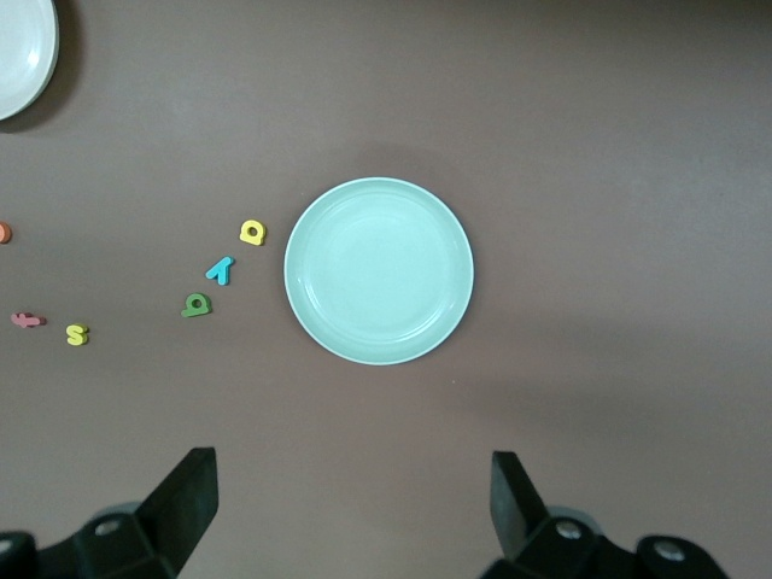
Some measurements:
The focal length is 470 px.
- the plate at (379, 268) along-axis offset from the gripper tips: 0.352 m.
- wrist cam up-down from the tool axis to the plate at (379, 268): 0.044 m up.
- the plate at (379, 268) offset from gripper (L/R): 0.004 m right.
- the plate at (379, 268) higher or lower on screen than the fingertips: Higher.
